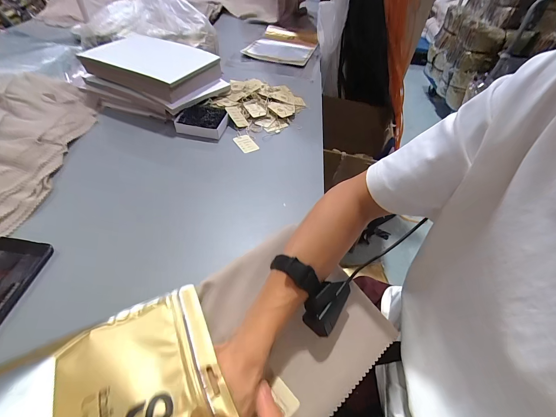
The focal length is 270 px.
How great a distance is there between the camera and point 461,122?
257 millimetres

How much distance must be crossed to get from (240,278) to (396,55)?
3.739 ft

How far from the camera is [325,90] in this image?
3.913 feet

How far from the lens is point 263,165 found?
673mm

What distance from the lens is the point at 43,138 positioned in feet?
1.795

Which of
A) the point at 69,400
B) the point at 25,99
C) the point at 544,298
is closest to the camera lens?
the point at 544,298

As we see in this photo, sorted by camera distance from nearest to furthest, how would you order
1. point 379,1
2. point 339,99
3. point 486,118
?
1. point 486,118
2. point 379,1
3. point 339,99

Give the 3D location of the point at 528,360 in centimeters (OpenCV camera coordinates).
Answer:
(19.1, 11.6, 19.9)

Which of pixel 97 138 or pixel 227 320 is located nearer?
pixel 227 320

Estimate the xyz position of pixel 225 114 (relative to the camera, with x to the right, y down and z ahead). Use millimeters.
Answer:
(-130, -234, 669)

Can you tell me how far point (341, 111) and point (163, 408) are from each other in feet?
4.336

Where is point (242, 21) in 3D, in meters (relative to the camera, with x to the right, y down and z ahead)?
(-0.172, -0.913, 1.327)

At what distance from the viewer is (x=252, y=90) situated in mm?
744

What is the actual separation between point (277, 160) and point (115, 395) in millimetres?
548

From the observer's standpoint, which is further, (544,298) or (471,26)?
(471,26)

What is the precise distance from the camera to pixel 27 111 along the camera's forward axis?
0.585 m

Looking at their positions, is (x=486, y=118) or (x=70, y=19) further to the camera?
(x=70, y=19)

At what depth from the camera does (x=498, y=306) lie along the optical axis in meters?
0.225

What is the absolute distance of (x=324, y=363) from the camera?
0.316 meters

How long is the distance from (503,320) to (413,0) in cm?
111.4

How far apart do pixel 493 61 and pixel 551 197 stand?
7.204ft

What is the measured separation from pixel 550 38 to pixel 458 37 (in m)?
0.517

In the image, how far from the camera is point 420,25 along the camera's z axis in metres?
1.006
